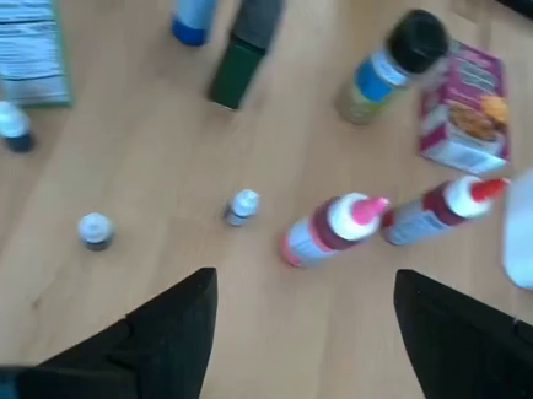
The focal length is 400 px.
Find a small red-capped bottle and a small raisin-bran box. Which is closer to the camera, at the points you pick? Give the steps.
Small red-capped bottle: pixel (456, 201), depth ≈ 28.4 cm
Small raisin-bran box: pixel (464, 140), depth ≈ 37.1 cm
Comparison: 28.4 < 37.1
Closer to the camera: small red-capped bottle
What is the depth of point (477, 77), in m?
0.40
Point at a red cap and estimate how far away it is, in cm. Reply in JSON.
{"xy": [486, 189], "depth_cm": 27.1}
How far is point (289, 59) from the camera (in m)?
0.38
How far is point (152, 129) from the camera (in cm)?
31.7
